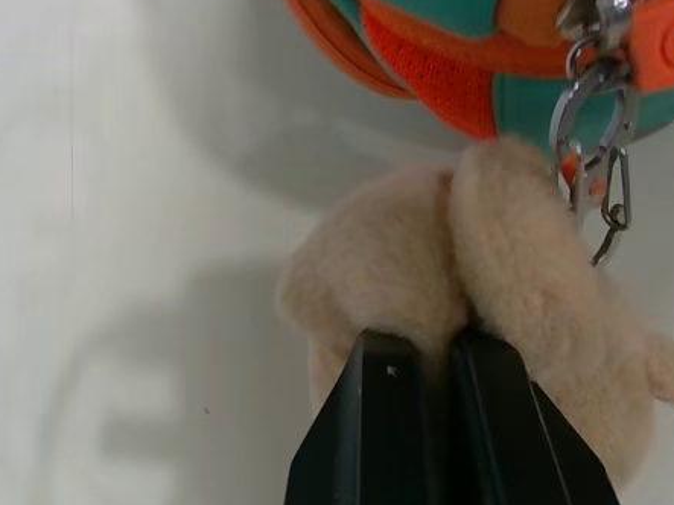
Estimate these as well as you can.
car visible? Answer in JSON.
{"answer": false}
